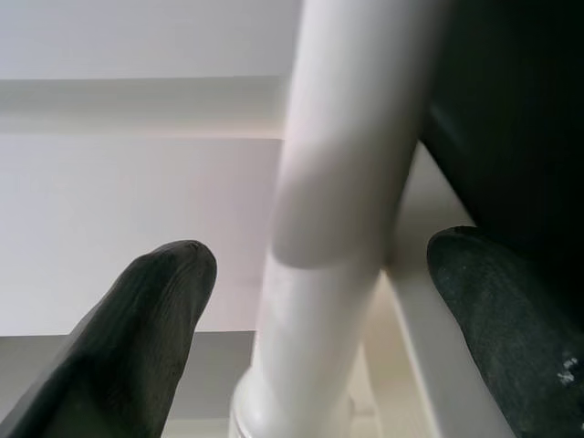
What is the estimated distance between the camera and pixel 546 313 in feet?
0.198

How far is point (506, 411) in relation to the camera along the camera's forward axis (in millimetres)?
70

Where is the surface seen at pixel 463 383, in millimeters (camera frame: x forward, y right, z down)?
(79, 36, 36)

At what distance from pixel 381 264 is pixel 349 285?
0.033 ft

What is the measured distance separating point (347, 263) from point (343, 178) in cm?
2.2

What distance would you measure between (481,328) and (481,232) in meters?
0.021

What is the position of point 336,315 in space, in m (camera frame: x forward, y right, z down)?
(0.105, 0.012, 0.029)

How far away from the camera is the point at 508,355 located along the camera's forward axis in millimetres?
69

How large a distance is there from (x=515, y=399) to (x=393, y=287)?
0.035 m

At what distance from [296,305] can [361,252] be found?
24mm

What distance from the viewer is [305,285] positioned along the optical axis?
0.099 meters

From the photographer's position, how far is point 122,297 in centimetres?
6.4

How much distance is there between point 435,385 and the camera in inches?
3.10

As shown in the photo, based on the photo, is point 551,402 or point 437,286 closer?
point 551,402

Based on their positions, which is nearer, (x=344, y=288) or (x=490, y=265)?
(x=490, y=265)

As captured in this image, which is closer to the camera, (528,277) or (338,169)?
(528,277)

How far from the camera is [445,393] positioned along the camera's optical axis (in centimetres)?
7.8

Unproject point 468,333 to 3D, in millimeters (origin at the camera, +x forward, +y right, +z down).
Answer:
(83, 39, 27)

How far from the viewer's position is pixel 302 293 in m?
0.100

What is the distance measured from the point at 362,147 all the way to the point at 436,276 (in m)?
0.038

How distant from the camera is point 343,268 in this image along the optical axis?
0.096 m
